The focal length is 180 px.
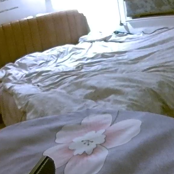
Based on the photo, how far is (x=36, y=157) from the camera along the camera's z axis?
291mm

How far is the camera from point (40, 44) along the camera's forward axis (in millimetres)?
2368

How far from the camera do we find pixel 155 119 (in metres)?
0.29

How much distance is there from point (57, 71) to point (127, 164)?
131.8 cm

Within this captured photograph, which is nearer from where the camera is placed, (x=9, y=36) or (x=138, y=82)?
(x=138, y=82)

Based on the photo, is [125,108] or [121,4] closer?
[125,108]

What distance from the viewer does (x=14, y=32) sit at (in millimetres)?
2145

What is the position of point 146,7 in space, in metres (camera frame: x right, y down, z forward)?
(0.616, -0.911, 1.881)

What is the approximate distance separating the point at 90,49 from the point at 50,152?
1.92 meters

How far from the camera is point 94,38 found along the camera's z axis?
2420mm

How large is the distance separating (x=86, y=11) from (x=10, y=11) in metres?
1.13

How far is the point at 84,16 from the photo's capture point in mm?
2701

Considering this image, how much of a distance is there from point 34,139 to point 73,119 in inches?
3.57

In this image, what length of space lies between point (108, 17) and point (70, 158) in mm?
2404

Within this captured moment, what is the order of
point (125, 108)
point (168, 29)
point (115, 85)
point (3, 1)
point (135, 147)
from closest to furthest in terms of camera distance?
1. point (135, 147)
2. point (125, 108)
3. point (115, 85)
4. point (168, 29)
5. point (3, 1)

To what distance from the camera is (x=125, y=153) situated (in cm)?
23.4

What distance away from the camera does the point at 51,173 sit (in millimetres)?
104

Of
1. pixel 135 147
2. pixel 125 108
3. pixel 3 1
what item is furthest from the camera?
pixel 3 1

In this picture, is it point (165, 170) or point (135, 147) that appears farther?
point (135, 147)

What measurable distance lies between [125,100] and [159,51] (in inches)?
34.33

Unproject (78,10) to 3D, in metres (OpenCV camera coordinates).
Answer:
(-0.169, -1.175, 2.703)

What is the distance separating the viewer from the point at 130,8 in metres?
2.06

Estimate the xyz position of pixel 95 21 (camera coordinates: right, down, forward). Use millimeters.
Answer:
(97, -978, 2639)
